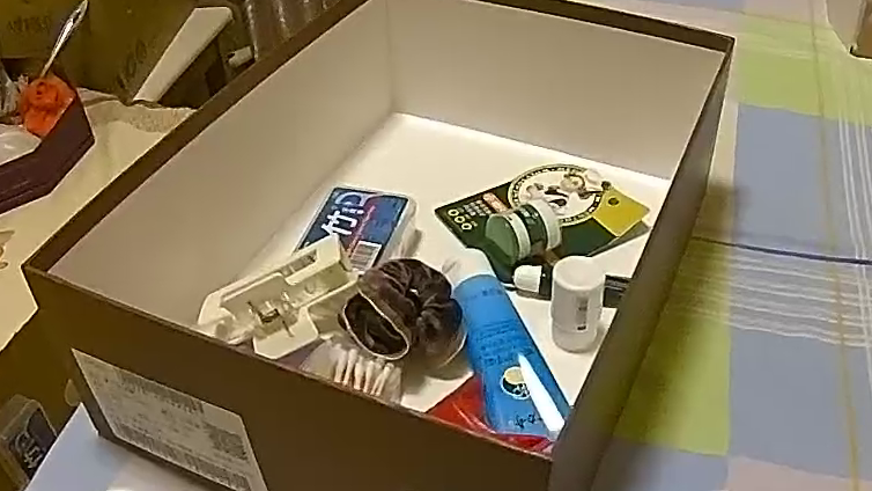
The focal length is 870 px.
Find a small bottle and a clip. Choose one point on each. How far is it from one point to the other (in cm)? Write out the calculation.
Small bottle: pixel (579, 302), depth ≈ 44.4 cm
Clip: pixel (285, 297), depth ≈ 44.1 cm
Difference in the image plane ≈ 15.2 cm
Depth difference = 44.4 - 44.1 = 0.3 cm
Straight-line distance = sqrt(difference in the image plane^2 + depth difference^2) = sqrt(15.2^2 + 0.3^2) = 15.2 cm
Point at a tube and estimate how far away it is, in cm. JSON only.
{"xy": [516, 366], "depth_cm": 44.4}
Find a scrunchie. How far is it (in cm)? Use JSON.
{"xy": [400, 314], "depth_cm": 43.2}
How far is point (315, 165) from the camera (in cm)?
57.1
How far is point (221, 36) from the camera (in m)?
1.558
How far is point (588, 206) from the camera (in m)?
0.555
